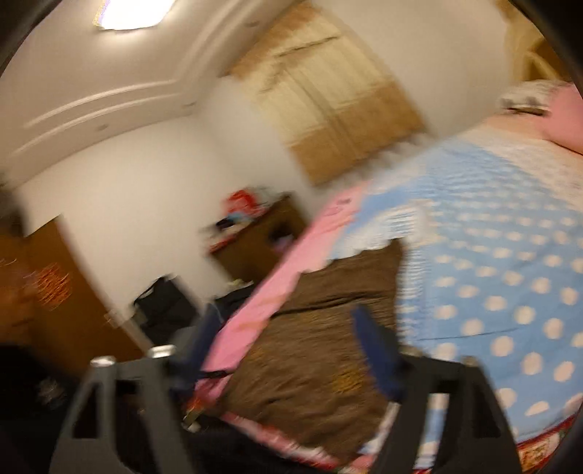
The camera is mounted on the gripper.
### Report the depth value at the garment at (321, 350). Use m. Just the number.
0.397

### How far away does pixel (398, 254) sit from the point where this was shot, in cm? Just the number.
48.4

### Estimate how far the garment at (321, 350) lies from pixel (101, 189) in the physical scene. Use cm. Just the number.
241.6

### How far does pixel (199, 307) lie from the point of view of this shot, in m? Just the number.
1.996

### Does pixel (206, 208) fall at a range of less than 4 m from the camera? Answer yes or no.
Yes

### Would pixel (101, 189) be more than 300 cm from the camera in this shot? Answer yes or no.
No

